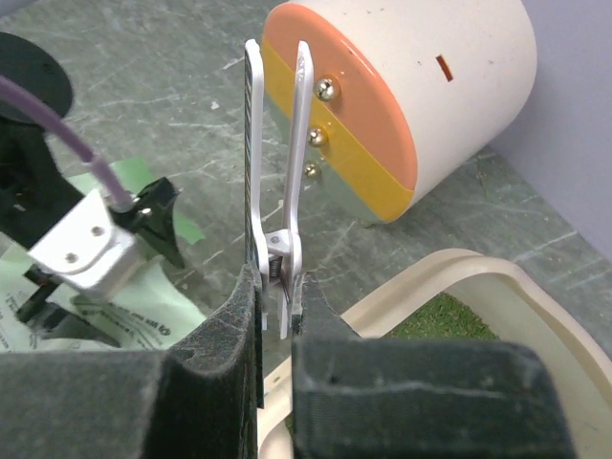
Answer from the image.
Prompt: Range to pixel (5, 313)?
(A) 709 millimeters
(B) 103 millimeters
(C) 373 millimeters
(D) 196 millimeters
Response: (C)

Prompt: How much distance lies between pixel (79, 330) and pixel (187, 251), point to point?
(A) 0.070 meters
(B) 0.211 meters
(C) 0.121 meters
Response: (B)

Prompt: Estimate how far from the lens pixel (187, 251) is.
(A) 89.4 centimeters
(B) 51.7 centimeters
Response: (B)

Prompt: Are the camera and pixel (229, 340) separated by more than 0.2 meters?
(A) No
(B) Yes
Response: (A)

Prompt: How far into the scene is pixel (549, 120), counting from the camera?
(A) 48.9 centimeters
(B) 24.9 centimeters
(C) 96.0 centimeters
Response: (A)

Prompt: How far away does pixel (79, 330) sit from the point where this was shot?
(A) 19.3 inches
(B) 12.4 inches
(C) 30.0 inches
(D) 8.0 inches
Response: (B)

